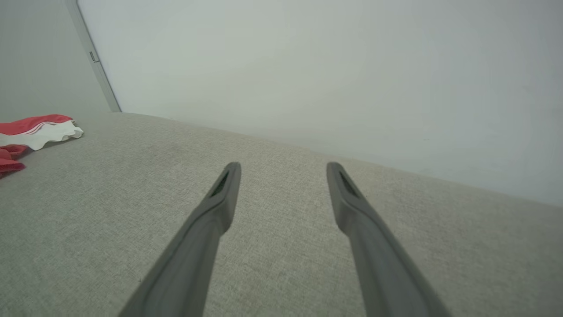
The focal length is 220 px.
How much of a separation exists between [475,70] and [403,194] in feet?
0.860

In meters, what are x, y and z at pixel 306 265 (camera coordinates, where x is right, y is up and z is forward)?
(0.020, -0.084, 0.164)

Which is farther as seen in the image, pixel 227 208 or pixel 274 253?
pixel 274 253

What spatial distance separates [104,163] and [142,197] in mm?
120

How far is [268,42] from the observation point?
1.479 feet

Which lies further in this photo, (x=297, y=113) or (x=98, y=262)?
(x=297, y=113)

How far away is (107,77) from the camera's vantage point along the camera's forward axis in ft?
2.561

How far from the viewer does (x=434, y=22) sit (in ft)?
1.055

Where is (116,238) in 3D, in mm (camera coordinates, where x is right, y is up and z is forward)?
(-147, -74, 186)

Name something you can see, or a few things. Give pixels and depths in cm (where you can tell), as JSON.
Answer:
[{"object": "garment", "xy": [31, 131]}, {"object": "grey post", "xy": [94, 61], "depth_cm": 73.9}, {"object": "pale wall", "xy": [308, 75], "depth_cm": 44.7}]

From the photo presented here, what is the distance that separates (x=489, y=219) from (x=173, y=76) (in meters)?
0.730

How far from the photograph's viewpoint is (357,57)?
392 mm

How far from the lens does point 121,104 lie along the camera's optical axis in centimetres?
82.5

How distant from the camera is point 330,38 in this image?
39.7 centimetres

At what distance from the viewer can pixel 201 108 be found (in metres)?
0.632

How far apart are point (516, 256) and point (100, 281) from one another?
1.098ft

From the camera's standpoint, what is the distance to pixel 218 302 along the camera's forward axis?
0.142 meters

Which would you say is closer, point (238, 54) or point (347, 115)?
point (347, 115)
